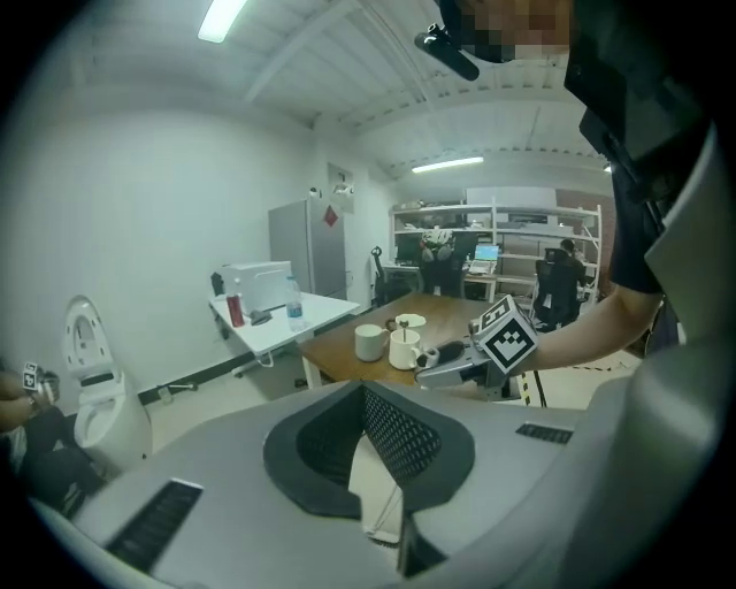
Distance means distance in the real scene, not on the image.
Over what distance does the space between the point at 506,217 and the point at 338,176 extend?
405.4 centimetres

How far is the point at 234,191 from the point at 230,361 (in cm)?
159.9

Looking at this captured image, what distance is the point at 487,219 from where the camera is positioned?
2.624 metres

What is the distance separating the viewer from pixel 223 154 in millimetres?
1063

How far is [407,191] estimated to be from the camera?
4.079 meters

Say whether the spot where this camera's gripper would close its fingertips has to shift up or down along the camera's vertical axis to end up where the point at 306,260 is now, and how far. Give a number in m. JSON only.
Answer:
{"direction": "up", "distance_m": 0.284}

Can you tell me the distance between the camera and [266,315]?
30.23 inches

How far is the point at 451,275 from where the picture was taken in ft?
5.443

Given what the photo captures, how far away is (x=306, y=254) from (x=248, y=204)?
0.798m

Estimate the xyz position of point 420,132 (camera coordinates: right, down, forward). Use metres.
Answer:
(0.905, -2.433, 2.086)

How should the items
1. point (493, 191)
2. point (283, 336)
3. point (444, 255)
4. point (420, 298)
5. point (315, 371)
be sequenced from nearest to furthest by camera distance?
point (283, 336) → point (315, 371) → point (420, 298) → point (444, 255) → point (493, 191)

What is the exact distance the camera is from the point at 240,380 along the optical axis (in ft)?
4.263

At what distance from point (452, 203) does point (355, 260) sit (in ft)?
9.861

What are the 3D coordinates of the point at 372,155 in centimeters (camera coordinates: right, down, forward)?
(18.2, -246.9, 275.8)

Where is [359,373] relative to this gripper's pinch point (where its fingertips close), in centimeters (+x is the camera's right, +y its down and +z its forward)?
(-1.6, 19.1, 36.1)

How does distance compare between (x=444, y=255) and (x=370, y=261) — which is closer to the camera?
(x=444, y=255)

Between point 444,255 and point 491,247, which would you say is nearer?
point 444,255

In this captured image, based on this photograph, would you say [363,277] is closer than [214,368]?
No

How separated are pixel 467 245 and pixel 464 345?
9.511ft

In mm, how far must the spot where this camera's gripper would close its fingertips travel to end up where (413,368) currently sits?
432

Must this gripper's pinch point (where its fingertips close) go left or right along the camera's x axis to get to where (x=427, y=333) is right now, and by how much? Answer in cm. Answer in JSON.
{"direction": "right", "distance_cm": 26.2}

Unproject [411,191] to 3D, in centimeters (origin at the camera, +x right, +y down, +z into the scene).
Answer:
(124.9, -249.0, 401.4)

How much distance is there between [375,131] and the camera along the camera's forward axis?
2.004 m

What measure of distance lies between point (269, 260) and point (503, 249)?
201.49 inches

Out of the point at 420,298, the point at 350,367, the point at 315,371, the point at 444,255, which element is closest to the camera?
the point at 350,367

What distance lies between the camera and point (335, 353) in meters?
0.565

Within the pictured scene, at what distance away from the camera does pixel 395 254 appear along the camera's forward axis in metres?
3.624
